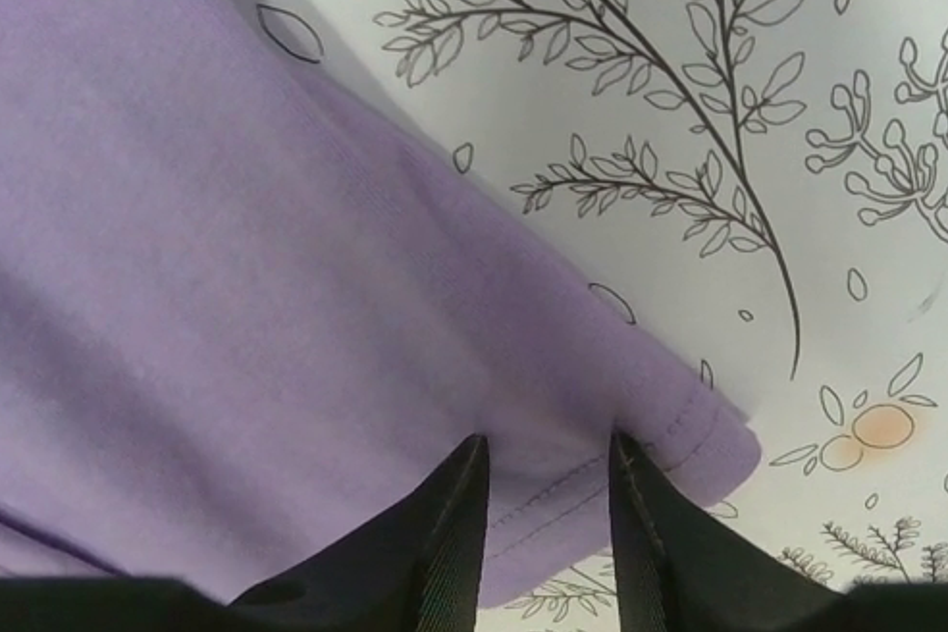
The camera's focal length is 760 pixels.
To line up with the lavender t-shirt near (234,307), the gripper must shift left.
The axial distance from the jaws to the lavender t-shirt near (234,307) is 1.2 centimetres.
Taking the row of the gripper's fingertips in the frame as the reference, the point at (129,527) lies below it.
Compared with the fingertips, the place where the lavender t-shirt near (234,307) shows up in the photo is higher.
